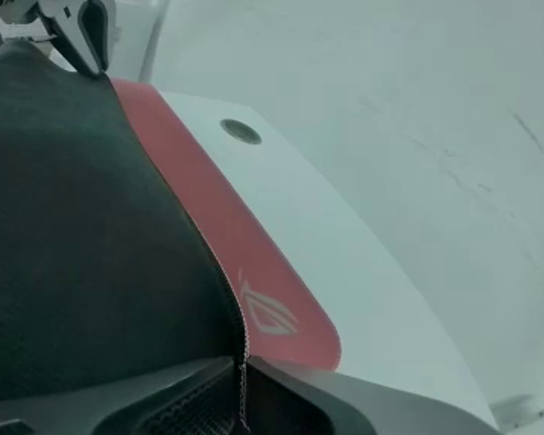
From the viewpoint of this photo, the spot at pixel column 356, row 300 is 8.5 inches away.
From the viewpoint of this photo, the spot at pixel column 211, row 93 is 25.6 inches away.
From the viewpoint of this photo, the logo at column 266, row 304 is 5.9 inches away.
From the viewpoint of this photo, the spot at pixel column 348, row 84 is 17.4 inches away.
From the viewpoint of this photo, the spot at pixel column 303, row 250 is 8.9 inches away.
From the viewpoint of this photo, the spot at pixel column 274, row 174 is 11.8 inches away.
